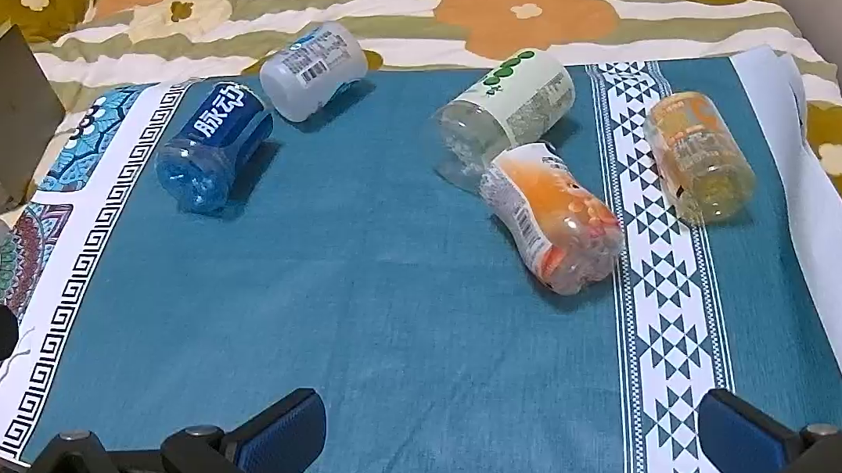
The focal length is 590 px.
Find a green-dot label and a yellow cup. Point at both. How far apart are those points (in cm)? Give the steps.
Green-dot label: pixel (509, 105), depth ≈ 38.6 cm
Yellow cup: pixel (697, 157), depth ≈ 36.1 cm
Difference across the image ≈ 12.8 cm
Depth difference = 38.6 − 36.1 = 2.5 cm
Total distance = √(difference across the image² + depth difference²) = √(12.8² + 2.5²) = 13.0 cm
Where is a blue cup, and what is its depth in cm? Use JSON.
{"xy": [210, 145], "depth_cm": 37.2}
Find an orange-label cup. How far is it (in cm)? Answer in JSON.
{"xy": [553, 216], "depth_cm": 33.0}
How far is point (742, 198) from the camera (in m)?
0.380
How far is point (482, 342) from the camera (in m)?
0.345
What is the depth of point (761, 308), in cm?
35.5
